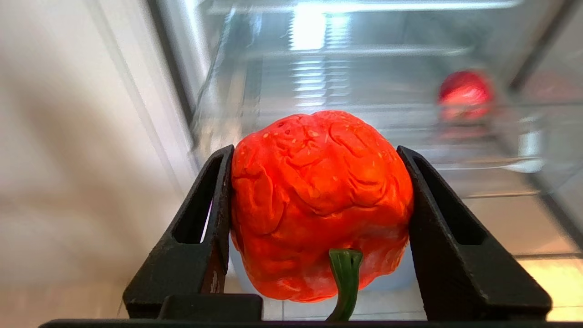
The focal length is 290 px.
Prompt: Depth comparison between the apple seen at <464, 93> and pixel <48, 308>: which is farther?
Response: pixel <48, 308>

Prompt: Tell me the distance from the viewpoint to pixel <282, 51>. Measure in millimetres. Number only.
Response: 570

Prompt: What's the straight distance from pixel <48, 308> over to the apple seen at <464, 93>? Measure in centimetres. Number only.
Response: 147.9

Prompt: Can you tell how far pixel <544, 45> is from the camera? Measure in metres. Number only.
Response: 0.412

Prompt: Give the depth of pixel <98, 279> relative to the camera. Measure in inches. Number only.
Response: 43.5

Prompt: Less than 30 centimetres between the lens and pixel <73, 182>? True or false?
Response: False.

